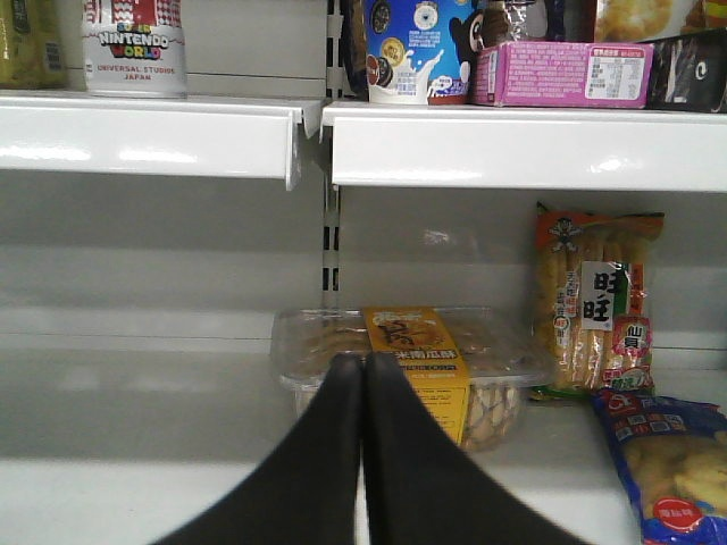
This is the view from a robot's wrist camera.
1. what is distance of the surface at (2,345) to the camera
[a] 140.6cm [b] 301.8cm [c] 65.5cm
c
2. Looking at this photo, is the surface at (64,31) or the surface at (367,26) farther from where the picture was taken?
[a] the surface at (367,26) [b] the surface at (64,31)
b
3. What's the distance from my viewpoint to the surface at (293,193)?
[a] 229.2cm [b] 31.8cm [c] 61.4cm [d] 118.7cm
c
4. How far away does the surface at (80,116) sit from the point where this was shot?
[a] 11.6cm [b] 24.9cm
b
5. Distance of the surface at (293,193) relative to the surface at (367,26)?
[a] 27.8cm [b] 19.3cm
a
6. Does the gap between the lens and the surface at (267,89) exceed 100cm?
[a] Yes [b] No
b
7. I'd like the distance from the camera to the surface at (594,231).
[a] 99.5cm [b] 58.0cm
b
